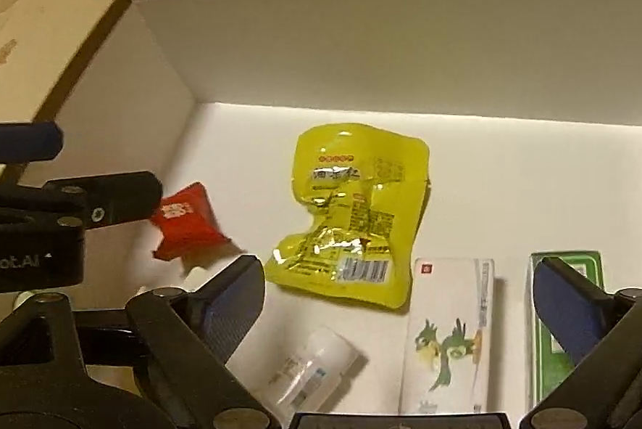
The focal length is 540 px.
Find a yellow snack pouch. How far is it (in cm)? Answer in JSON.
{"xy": [362, 178], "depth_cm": 30.4}
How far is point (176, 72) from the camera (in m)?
0.36
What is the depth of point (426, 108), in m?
0.34
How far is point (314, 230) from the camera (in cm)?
30.2
